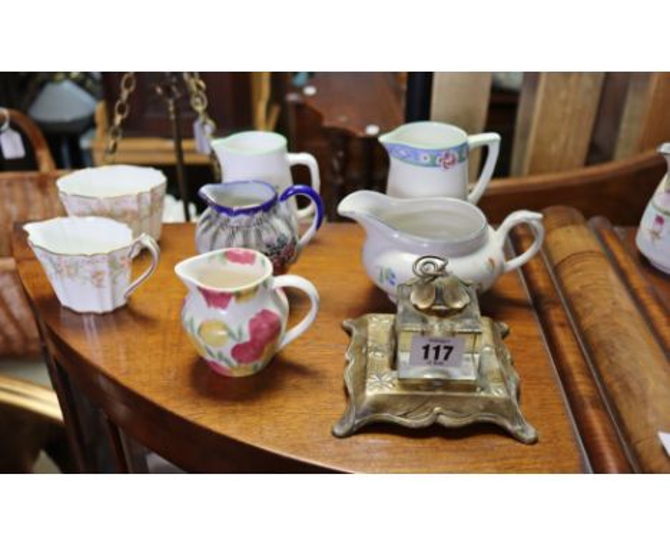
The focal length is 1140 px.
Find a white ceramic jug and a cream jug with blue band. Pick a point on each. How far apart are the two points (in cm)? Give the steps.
White ceramic jug: at (434, 238), depth ≈ 99.3 cm
Cream jug with blue band: at (435, 161), depth ≈ 100.6 cm
Difference in the image plane ≈ 6.9 cm
Depth difference = 100.6 - 99.3 = 1.3 cm
Straight-line distance = sqrt(difference in the image plane^2 + depth difference^2) = sqrt(6.9^2 + 1.3^2) = 7.0 cm
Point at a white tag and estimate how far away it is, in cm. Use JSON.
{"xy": [438, 360], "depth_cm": 89.3}
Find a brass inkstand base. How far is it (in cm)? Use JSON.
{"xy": [428, 394], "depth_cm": 89.1}
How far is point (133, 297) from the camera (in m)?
1.027
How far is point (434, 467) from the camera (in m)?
0.859
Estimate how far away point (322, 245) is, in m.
1.124
